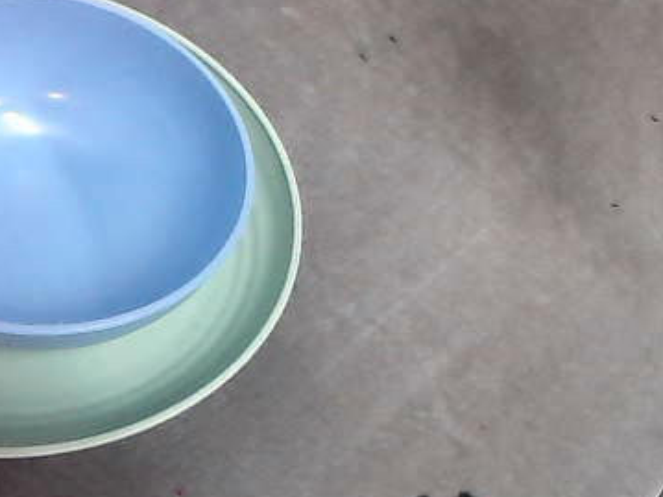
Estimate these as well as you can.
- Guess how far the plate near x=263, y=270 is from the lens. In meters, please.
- I'd say 0.309 meters.
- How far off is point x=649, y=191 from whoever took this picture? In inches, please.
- Depth: 18.0 inches.
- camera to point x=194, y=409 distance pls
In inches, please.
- Somewhere near 12.8 inches.
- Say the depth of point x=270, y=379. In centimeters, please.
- That's 33.8 centimeters.
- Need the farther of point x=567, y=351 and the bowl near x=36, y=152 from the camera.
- Point x=567, y=351 is the more distant one.
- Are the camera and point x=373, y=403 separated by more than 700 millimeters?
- No.
